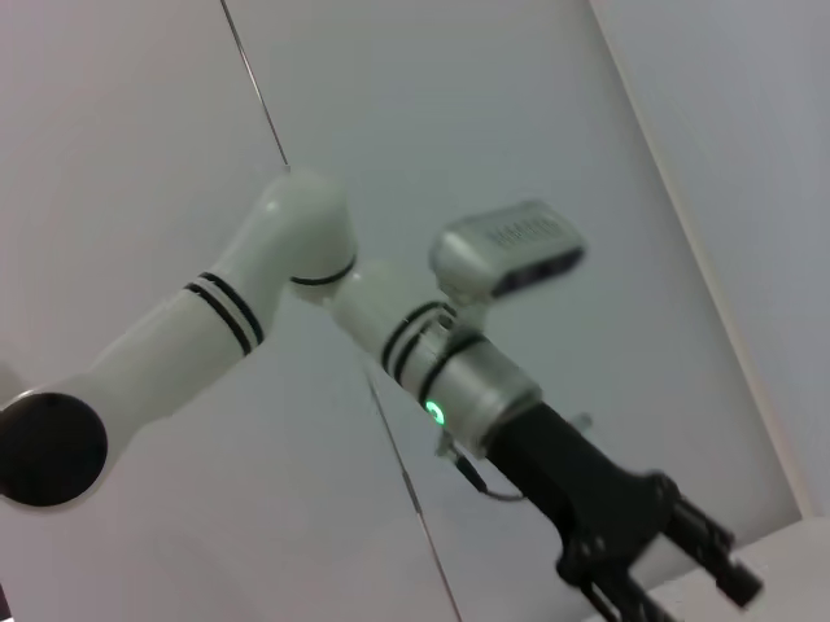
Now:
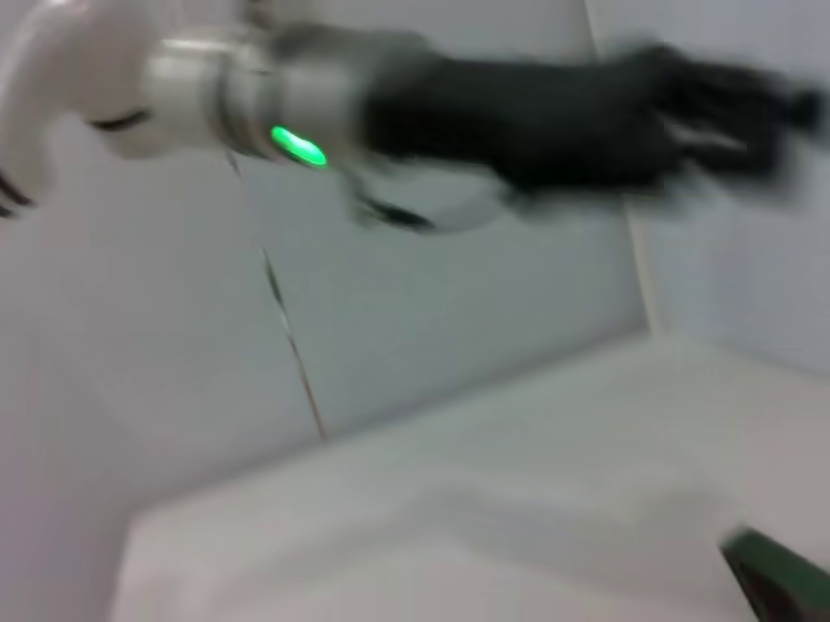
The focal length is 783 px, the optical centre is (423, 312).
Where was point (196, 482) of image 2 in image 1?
out of view
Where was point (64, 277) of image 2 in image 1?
[216, 502]
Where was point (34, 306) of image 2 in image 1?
[189, 533]
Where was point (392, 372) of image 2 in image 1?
[536, 583]
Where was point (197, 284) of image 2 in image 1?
[338, 500]
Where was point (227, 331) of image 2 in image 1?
[368, 546]
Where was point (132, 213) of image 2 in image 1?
[279, 435]
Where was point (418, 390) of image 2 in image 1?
[566, 602]
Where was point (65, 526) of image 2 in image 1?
out of view
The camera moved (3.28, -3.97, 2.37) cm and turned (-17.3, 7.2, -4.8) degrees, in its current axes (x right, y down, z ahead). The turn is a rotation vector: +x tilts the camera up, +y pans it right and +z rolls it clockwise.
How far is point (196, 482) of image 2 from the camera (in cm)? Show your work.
In image 1: out of view, so can't triangulate
Depth by eye ≈ 87.4 cm
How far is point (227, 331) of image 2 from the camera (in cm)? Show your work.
In image 1: (368, 546)
Lens distortion: small
With the camera's turn undone = (368, 546) rotated by (17.3, -7.2, 4.8) degrees = (262, 295)
Disparity in y = 295 − 331 = -36 px
Pixels from centre = 295 − 312 = -17 px
Depth = (focal length × move down − pixels from centre × move ahead) / disparity = (783 × (-3.97) − (-17) × 2.37) / (-36) = (-3108.51 − (-40.29)) / (-36) = -3068.22 / (-36) = 85.2 cm
